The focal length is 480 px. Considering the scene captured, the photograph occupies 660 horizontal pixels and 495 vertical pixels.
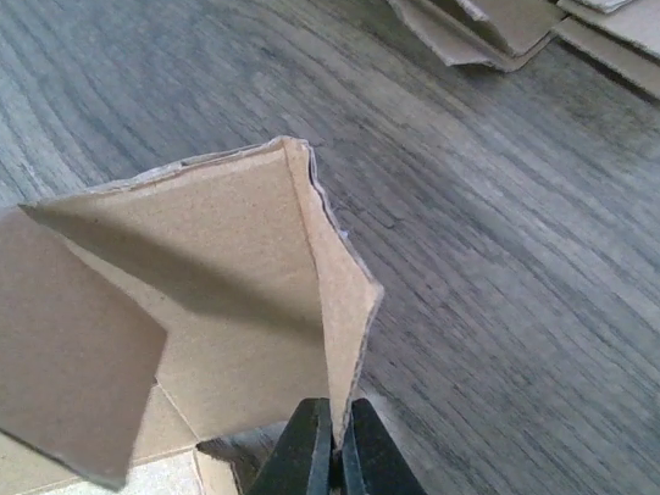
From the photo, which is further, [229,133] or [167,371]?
[229,133]

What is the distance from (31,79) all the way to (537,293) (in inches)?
9.13

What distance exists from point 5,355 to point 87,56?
0.18 m

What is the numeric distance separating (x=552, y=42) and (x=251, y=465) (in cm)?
20.3

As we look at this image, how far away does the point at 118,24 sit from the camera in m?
0.22

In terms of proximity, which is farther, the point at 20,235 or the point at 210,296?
the point at 210,296

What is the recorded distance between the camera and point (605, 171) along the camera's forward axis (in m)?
0.18

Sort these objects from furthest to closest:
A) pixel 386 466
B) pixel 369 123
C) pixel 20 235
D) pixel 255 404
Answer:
pixel 369 123 > pixel 255 404 > pixel 20 235 > pixel 386 466

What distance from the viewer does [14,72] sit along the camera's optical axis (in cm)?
21.5

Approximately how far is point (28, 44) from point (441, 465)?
0.25 m

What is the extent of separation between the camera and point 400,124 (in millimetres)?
192

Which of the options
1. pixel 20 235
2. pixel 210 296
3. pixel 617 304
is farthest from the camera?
pixel 617 304

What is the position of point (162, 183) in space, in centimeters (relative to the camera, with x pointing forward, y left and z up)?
(9.3, 3.3, 1.3)

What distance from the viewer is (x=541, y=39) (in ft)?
0.64

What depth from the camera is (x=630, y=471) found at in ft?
0.48

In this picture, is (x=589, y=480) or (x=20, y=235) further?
(x=589, y=480)

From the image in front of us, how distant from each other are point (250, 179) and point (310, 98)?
4.52 inches

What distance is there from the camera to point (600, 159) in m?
0.18

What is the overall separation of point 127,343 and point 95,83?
155mm

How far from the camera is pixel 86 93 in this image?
20.9 centimetres

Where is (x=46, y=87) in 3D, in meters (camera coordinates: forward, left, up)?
(0.211, 0.127, 0.072)

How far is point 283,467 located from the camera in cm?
6.6

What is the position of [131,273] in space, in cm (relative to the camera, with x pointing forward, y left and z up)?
(10.4, 4.4, -0.6)
